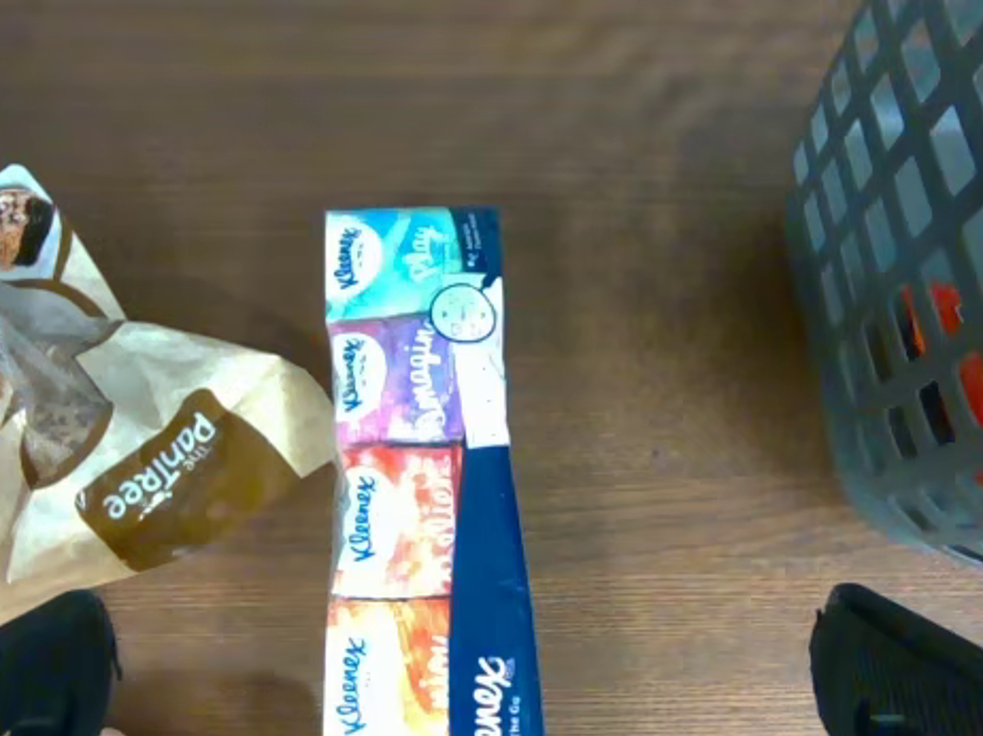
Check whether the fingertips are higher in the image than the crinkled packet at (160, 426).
No
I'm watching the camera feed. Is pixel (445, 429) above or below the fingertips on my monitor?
Above
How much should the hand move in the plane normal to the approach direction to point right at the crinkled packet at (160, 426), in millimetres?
Left 125 millimeters and down 62 millimeters
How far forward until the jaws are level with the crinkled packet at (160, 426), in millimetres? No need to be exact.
165 millimeters
